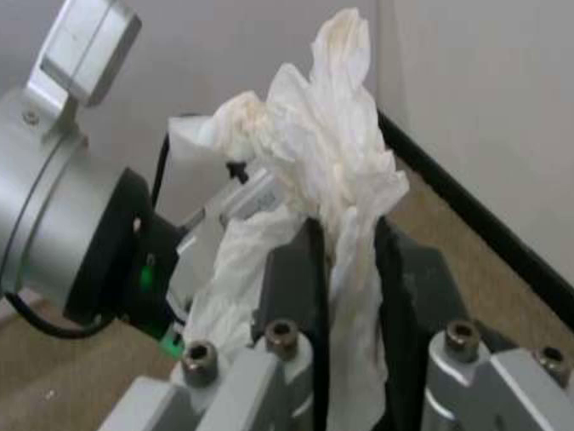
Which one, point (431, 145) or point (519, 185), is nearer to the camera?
point (519, 185)

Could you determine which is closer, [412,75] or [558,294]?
[558,294]

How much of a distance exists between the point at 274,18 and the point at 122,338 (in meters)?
0.54

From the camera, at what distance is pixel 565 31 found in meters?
0.55

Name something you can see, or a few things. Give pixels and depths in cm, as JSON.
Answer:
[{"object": "tall wad", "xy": [332, 151], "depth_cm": 13.3}]

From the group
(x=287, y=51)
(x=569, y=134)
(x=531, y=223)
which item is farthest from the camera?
(x=287, y=51)

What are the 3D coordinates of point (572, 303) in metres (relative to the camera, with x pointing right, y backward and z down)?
(0.476, -0.651, 0.110)

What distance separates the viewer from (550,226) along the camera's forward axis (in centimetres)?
65.9

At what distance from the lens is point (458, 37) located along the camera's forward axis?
2.400ft

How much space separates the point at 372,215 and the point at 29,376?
31.88 inches

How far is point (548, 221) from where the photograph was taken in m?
0.66

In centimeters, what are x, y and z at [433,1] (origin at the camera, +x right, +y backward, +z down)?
(27.2, -76.6, -29.7)

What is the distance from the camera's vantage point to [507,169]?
71.2 cm

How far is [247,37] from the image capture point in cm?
82.7

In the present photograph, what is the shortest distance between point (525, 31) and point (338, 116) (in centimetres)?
60.5

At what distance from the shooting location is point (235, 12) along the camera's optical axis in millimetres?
800

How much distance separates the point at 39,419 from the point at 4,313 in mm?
196

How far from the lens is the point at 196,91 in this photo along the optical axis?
82.1 cm
